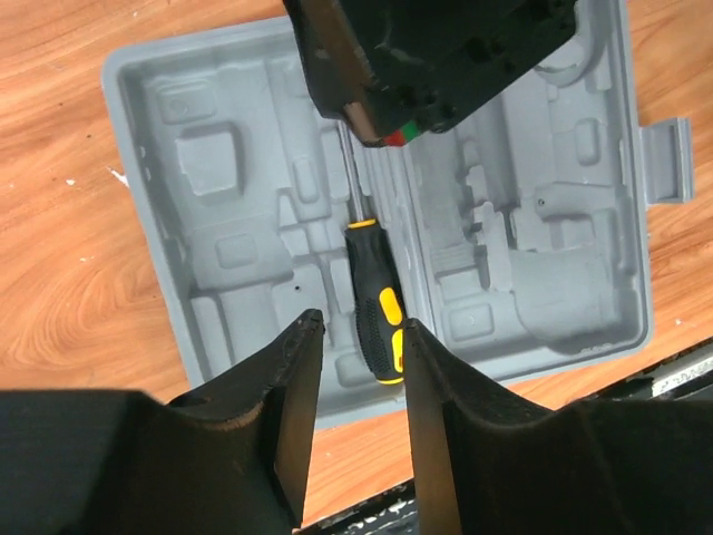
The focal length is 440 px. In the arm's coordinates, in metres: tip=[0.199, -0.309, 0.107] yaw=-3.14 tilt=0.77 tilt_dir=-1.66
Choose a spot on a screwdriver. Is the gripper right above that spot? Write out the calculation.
Screwdriver: at (374, 278)
Spot straight below the gripper: (349, 291)
Offset right in the image ≈ 0.012 m
Offset up in the image ≈ 0.008 m
Image right, in the arm's axes = (cos(yaw), sin(yaw)) = (cos(-3.14), sin(-3.14)) = (-1.000, -0.002)
Image up, in the arm's axes = (-sin(yaw), cos(yaw)) = (0.002, -1.000)
Move = offset right × image right + offset up × image up = 0.012 × (-1.000, -0.002) + 0.008 × (0.002, -1.000) = (-0.012, -0.008) m
Goal = tip + move = (0.199, -0.309) + (-0.012, -0.008) = (0.187, -0.317) m
Distance to move = √((-0.012)² + (-0.008)²) = 0.014 m
Lined up (within 0.02 m)? 0.014 < 0.02, so yes
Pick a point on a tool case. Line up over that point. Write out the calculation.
Tool case: at (510, 212)
Spot straight below the gripper: (349, 291)
Offset right in the image ≈ 0.087 m
Offset up in the image ≈ 0.043 m
Image right, in the arm's axes = (cos(yaw), sin(yaw)) = (cos(-3.14), sin(-3.14)) = (-1.000, -0.002)
Image up, in the arm's axes = (-sin(yaw), cos(yaw)) = (0.002, -1.000)
Move = offset right × image right + offset up × image up = 0.087 × (-1.000, -0.002) + 0.043 × (0.002, -1.000) = (-0.087, -0.043) m
Goal = tip + move = (0.199, -0.309) + (-0.087, -0.043) = (0.112, -0.352) m
Distance to move = √((-0.087)² + (-0.043)²) = 0.097 m
Already lined up (within 0.02 m)? 0.097 ≥ 0.02, so no
